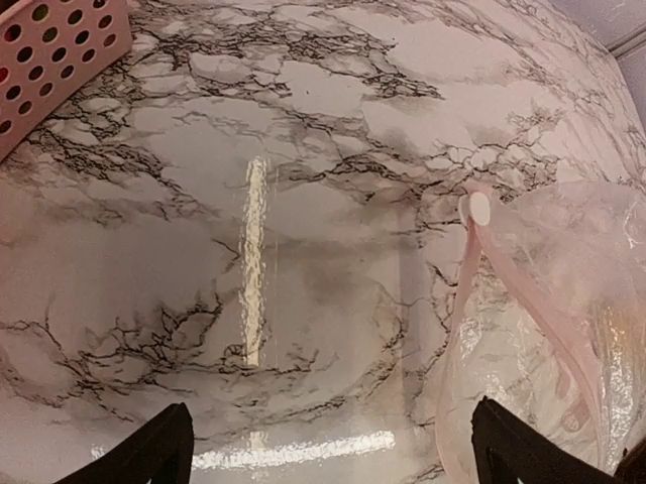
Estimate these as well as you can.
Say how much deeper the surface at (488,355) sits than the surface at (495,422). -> 0.135 m
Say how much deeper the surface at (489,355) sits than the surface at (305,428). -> 0.046 m
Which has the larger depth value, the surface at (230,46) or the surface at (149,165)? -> the surface at (230,46)
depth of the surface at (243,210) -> 0.173 m
